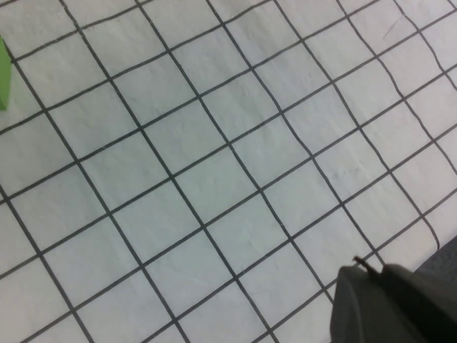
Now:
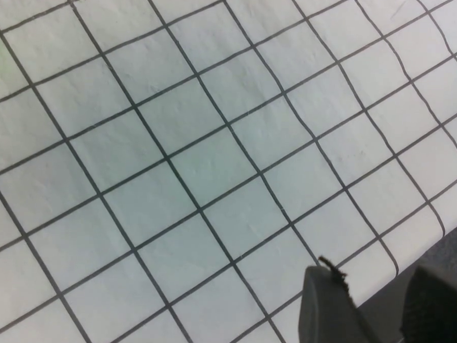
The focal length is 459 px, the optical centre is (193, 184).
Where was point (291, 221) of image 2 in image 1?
[290, 237]
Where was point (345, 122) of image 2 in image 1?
[340, 140]
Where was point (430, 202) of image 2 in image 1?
[424, 216]
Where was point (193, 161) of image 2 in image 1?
[196, 179]
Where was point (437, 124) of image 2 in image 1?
[430, 139]
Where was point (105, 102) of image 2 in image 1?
[113, 125]
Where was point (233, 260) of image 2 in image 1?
[235, 275]
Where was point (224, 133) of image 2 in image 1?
[226, 152]
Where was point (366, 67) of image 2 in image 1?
[360, 86]
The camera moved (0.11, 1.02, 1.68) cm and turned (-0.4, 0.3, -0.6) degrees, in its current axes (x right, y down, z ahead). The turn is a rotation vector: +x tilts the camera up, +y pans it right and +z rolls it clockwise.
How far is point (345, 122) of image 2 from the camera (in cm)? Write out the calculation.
Match in image 1: (340, 140)
Lens distortion: small
With the camera's turn undone = (340, 140) rotated by (0.4, -0.3, 0.6) degrees = (338, 138)
Parallax in y = 138 − 122 = 16 px
Pixels from centre = 138 − 184 = -46 px
Depth = (focal length × move down − pixels from centre × move ahead) ÷ parallax = (459 × 1.02 − (-46) × 1.68) ÷ 16 = (468.18 − (-77.28)) ÷ 16 = 545.46 ÷ 16 = 34.1 cm
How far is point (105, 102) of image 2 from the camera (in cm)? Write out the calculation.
Match in image 1: (113, 125)
Lens distortion: small
With the camera's turn undone = (113, 125) rotated by (0.4, -0.3, 0.6) degrees = (111, 121)
Parallax in y = 121 − 102 = 19 px
Pixels from centre = 121 − 184 = -63 px
Depth = (focal length × move down − pixels from centre × move ahead) ÷ parallax = (459 × 1.02 − (-63) × 1.68) ÷ 19 = (468.18 − (-105.84)) ÷ 19 = 574.02 ÷ 19 = 30.2 cm
